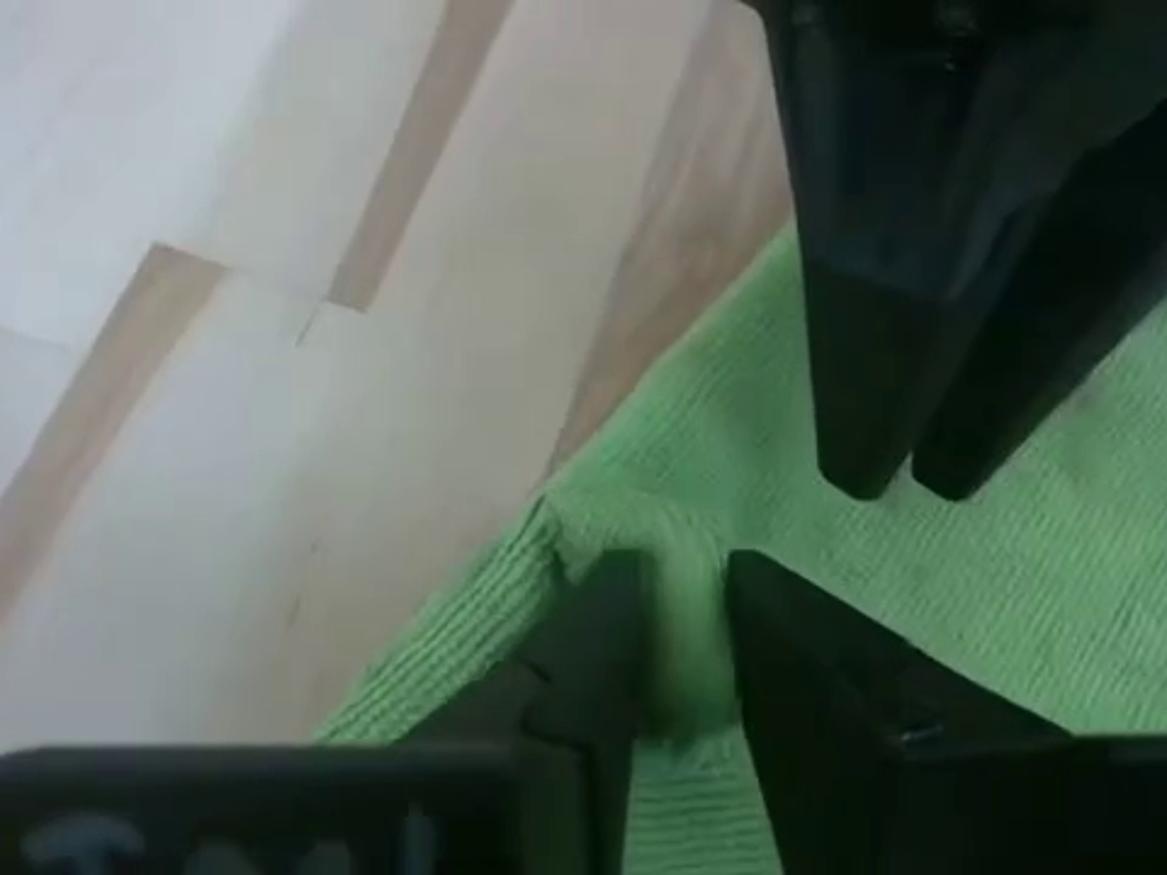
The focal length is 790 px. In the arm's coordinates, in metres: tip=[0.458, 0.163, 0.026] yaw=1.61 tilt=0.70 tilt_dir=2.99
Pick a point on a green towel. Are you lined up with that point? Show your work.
Green towel: at (1146, 584)
Where the gripper would land if lowered vertically: (630, 606)
Offset right in the image ≈ 0.105 m
Offset up in the image ≈ 0.007 m
Image right, in the arm's axes = (cos(yaw), sin(yaw)) = (cos(1.61), sin(1.61)) = (-0.039, 0.999)
Image up, in the arm's axes = (-sin(yaw), cos(yaw)) = (-0.999, -0.039)
Move = offset right × image right + offset up × image up = 0.105 × (-0.039, 0.999) + 0.007 × (-0.999, -0.039) = (-0.011, 0.105) m
Target = tip + move = (0.458, 0.163) + (-0.011, 0.105) = (0.447, 0.268) m
Length of the move = √((-0.011)² + 0.105²) = 0.106 m
Lined up (within 0.02 m)? 0.106 ≥ 0.02, so no
